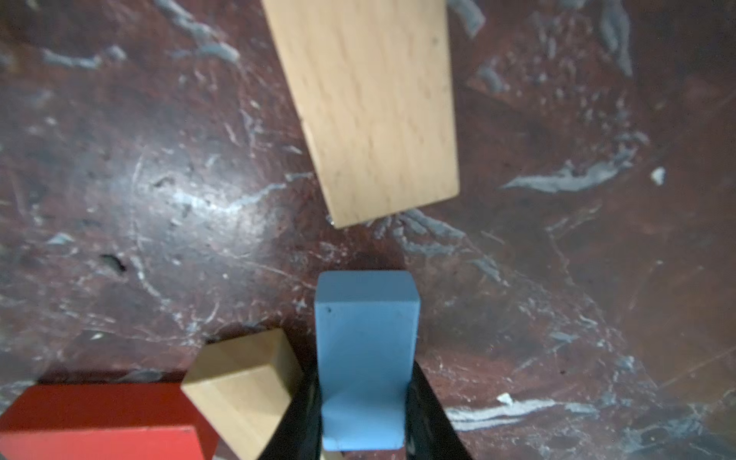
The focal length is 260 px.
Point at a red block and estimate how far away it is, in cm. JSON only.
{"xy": [126, 420], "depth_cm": 8.6}
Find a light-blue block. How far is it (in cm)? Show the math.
Location: (366, 304)
Opposite edges: (317, 361), (413, 359)
Apparent size = sqrt((413 - 317)^2 + (361 - 359)^2) = 96 px
Real size ≈ 2.8 cm
Depth = focal length * real size / apparent size = 260 * 2.8 / 96 = 7.6 cm
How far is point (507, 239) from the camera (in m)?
0.082
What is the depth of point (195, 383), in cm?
7.7
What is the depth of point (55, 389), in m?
0.091
